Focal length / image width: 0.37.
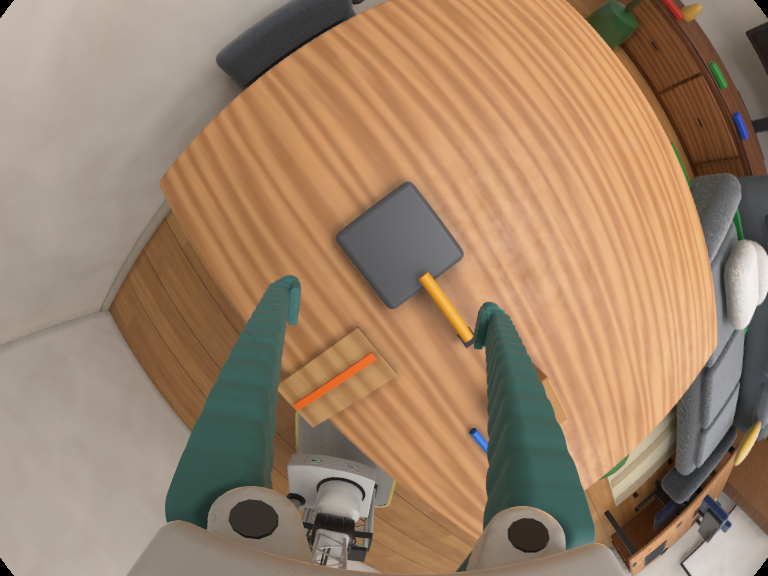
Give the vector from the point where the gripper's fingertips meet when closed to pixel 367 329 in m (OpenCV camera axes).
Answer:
(-0.040, 0.064, 0.291)

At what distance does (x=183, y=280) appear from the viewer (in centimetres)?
134.8

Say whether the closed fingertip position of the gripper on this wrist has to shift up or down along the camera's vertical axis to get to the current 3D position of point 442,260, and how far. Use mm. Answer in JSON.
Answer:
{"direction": "up", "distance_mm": 76}

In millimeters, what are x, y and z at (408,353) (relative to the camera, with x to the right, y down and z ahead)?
(53, 142, 600)

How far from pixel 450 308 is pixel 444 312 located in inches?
0.55

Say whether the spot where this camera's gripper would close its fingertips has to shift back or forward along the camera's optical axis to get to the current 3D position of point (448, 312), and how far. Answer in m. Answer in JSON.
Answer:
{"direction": "forward", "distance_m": 0.228}

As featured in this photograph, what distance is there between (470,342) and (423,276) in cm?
16.9

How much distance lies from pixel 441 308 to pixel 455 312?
0.029 meters

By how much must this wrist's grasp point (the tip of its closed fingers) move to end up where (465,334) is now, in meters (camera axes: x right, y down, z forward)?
(0.155, 0.068, 0.234)

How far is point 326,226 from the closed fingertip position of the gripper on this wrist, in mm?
322

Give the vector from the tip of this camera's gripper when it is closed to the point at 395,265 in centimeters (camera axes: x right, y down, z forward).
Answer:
(1.7, -6.6, 23.3)

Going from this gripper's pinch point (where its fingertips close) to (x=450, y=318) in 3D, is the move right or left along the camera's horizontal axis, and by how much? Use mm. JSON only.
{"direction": "right", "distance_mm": 123}

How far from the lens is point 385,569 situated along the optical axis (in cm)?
177.7

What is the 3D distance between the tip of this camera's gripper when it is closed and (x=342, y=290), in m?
0.293

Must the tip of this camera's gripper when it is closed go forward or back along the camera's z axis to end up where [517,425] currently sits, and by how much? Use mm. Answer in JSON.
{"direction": "back", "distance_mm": 218}

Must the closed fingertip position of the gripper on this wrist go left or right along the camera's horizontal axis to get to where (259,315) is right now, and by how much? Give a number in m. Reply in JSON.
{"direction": "left", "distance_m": 0.084}

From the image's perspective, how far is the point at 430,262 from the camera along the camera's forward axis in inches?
20.98

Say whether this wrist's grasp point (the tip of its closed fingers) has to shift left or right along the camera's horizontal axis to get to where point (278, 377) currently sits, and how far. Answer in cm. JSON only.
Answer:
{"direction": "left", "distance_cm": 6.1}

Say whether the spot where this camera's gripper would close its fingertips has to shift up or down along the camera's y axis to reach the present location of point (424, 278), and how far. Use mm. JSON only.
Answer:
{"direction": "up", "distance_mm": 41}

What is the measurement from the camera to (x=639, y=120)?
479 mm
